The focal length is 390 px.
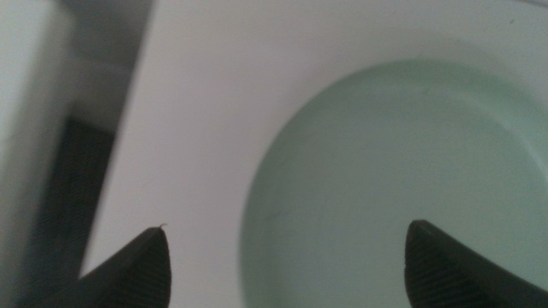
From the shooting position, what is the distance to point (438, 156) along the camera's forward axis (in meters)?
0.223

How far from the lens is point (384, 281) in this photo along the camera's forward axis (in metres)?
0.213

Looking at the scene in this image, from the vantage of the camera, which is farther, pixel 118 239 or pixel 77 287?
pixel 118 239

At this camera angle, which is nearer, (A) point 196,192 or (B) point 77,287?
(B) point 77,287

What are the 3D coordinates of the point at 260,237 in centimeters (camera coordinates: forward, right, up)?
(21.2, -0.7, -4.5)

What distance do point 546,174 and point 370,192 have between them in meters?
0.105

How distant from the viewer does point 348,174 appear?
0.715 ft

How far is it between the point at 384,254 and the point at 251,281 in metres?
0.074

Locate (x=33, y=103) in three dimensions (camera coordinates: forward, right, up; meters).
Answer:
(0.214, -0.132, 0.028)

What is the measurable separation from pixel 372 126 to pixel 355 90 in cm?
2.3

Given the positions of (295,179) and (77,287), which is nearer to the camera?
(77,287)

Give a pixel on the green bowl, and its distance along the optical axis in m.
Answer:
(385, 172), 0.219 m

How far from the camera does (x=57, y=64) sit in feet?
0.716

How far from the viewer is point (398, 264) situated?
0.215 metres

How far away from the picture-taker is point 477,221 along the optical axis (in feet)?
0.721

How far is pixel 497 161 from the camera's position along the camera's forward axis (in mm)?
225

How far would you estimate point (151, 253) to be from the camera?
10.3 centimetres

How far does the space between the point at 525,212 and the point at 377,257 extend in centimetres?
9.0
